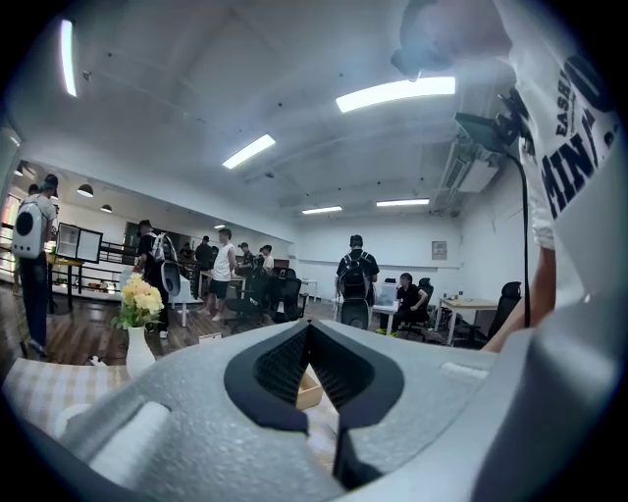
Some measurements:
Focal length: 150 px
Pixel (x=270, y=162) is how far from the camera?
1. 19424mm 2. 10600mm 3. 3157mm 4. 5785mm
3
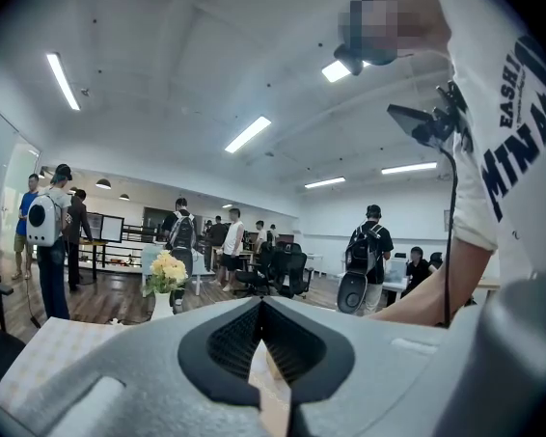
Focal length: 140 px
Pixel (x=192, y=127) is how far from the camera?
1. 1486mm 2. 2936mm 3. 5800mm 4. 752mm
2
